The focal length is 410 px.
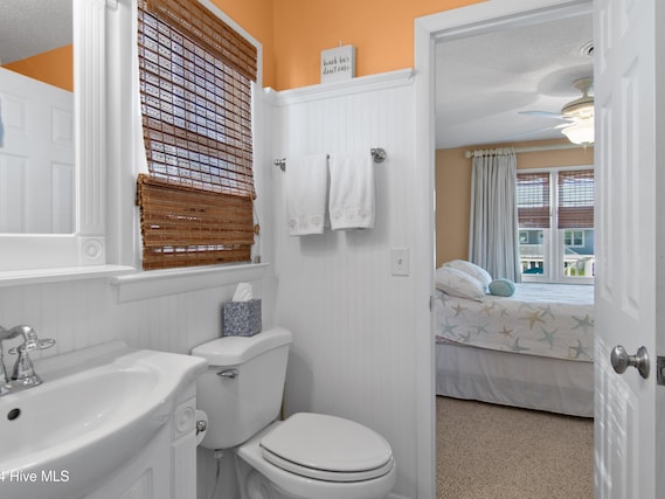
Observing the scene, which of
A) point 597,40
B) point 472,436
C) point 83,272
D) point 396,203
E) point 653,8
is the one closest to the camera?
point 653,8

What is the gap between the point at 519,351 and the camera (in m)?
2.77

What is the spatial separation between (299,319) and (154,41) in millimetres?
1264

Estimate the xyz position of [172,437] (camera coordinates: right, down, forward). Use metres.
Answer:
(-0.38, 0.44, 0.96)

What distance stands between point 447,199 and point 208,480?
186 inches

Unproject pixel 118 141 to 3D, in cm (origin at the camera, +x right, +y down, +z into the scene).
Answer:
(-65, -33, 124)

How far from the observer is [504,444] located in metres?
2.34

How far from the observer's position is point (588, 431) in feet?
8.16

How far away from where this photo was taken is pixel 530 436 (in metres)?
2.44

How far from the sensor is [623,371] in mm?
910

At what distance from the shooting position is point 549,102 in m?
3.60

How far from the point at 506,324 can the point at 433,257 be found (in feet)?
4.82

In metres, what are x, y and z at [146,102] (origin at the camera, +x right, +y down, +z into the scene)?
(-0.60, -0.48, 1.32)

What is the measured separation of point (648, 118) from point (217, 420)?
147 centimetres

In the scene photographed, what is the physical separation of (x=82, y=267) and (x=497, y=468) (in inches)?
83.5

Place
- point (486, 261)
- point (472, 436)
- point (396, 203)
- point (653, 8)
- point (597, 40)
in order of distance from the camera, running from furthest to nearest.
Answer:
point (486, 261) → point (472, 436) → point (396, 203) → point (597, 40) → point (653, 8)

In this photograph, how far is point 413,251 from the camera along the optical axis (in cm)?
171

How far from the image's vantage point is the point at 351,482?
1240 mm

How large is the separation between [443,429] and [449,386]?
1.68ft

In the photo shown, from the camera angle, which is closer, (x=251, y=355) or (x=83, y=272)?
(x=83, y=272)

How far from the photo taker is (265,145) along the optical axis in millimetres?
1956

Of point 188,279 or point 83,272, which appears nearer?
point 83,272

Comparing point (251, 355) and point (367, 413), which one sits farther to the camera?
point (367, 413)
